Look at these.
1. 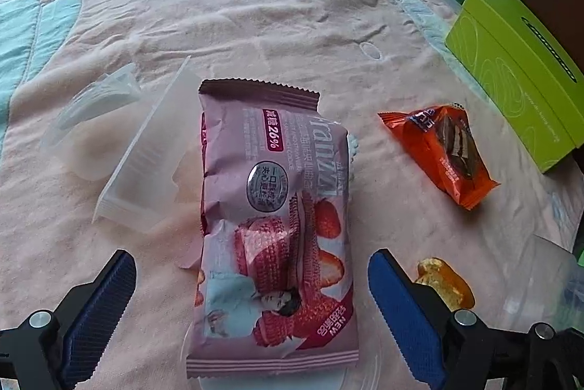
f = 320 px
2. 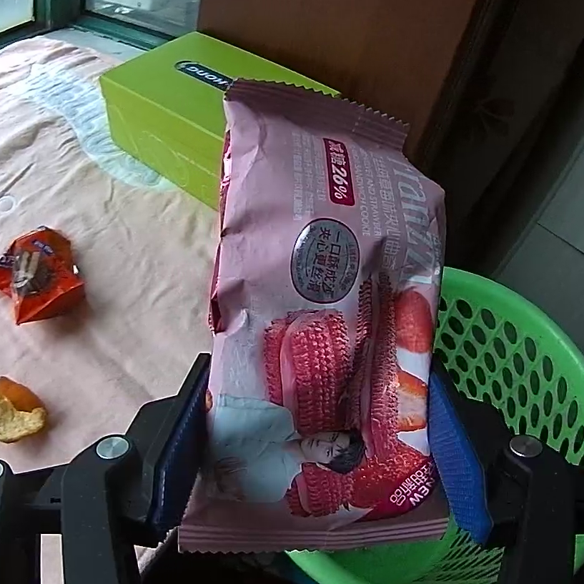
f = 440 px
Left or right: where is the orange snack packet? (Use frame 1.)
Right
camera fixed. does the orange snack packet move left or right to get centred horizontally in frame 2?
Right
